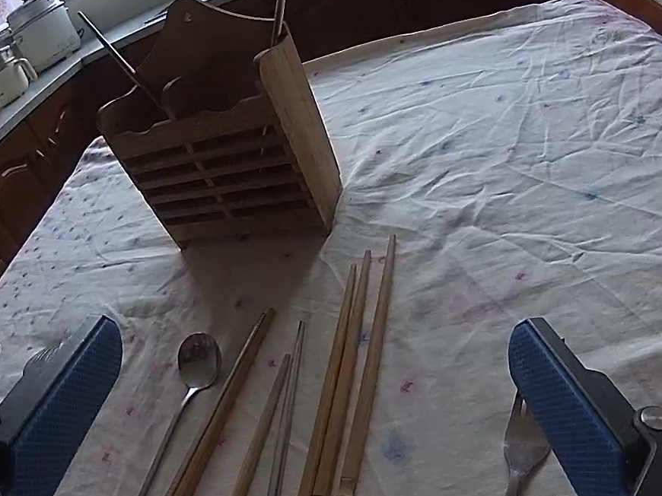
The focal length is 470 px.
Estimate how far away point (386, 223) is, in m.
0.326
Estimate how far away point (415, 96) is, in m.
0.460
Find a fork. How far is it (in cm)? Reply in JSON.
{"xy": [524, 446], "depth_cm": 17.0}
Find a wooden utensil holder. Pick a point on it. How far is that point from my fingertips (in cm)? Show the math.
Where the fingertips would meet: pixel (316, 312), depth ≈ 12.9 cm
Wooden utensil holder: pixel (241, 157), depth ≈ 31.6 cm
Forward = object depth − fingertip depth = 31.6 − 12.9 = 18.7 cm
Right of the fingertips ≈ -4.9 cm
Down from the fingertips ≈ -5.4 cm
Straight-line distance = √(forward² + right² + down²) = √(18.7² + (-4.9)² + (-5.4)²) = 20.1 cm
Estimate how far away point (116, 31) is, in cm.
165.8
